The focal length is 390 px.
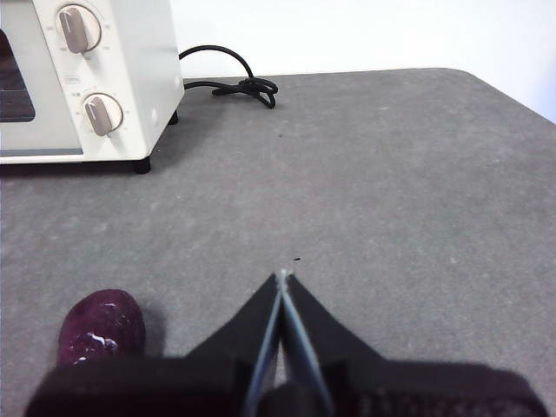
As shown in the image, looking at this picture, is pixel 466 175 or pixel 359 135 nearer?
pixel 466 175

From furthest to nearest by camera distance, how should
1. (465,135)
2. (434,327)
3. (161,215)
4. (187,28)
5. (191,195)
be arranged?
(187,28), (465,135), (191,195), (161,215), (434,327)

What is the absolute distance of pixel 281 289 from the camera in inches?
4.47

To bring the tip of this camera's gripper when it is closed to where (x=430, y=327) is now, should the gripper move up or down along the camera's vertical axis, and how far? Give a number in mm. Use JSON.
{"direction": "down", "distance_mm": 53}

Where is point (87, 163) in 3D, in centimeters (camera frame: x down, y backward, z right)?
(-5.0, -45.3, -22.8)

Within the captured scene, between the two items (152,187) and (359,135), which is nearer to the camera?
(152,187)

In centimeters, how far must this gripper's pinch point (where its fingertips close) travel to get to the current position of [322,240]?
20.4

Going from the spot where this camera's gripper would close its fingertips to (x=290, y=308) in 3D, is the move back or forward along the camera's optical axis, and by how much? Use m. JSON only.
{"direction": "back", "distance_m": 0.030}

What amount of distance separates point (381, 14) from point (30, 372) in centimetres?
72.5

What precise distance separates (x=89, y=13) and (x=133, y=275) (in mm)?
219

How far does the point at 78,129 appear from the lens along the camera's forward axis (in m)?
0.38

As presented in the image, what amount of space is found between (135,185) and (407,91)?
46.8 cm

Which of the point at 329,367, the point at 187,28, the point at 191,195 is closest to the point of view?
the point at 329,367

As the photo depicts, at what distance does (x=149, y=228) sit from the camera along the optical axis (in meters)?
0.35

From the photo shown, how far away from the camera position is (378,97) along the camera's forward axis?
63.4 centimetres

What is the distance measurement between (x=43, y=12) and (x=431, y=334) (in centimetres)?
38.7

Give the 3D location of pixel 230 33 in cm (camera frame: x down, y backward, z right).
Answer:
(-31.3, -70.7, -9.8)

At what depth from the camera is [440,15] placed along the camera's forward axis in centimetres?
71.0

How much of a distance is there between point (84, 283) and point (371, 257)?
22.1cm

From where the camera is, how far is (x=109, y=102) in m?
0.36

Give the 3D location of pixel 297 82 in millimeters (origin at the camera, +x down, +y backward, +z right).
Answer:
(-225, -710, 23)

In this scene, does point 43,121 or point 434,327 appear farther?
point 43,121

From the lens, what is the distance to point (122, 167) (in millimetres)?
446

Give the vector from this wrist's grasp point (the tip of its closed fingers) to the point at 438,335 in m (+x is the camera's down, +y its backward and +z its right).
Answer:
(0.057, -0.119, 0.098)

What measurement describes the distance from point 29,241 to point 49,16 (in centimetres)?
18.9

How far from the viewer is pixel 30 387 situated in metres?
0.23

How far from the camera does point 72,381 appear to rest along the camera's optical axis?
53mm
